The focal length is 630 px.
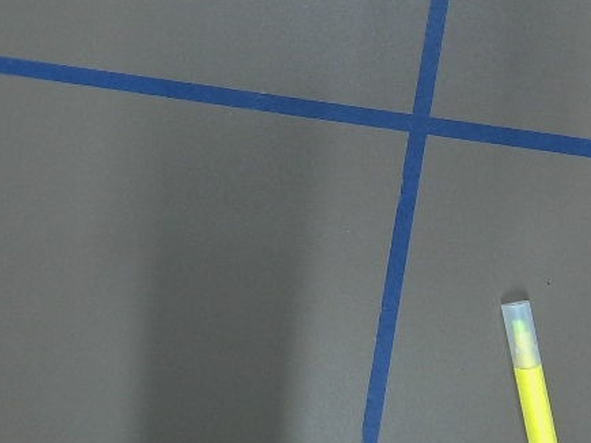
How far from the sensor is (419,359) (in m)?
0.35

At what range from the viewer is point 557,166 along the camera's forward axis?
348mm

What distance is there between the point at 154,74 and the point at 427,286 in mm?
201

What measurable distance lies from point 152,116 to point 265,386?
0.562 feet

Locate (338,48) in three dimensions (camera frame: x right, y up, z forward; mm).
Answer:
(25, 99, 362)

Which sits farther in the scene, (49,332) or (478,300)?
(49,332)

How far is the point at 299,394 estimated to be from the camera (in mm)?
362

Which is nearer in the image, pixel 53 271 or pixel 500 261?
pixel 500 261

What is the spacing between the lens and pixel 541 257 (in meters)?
0.35

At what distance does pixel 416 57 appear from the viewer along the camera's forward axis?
1.172 feet

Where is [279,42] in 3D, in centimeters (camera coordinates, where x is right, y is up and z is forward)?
(-0.9, 10.3, 36.6)

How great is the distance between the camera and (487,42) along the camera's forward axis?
1.159 feet

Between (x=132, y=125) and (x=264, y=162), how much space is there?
0.08 metres

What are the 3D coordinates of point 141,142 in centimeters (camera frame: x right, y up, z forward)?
(-9.0, 4.6, 37.4)

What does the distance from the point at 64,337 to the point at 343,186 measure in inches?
7.38

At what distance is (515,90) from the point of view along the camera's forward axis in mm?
351

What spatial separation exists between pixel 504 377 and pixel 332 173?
153 millimetres

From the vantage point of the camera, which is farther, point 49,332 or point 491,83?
point 49,332

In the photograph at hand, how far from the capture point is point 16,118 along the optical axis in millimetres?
382

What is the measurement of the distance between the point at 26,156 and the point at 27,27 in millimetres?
76

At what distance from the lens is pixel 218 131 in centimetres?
36.9
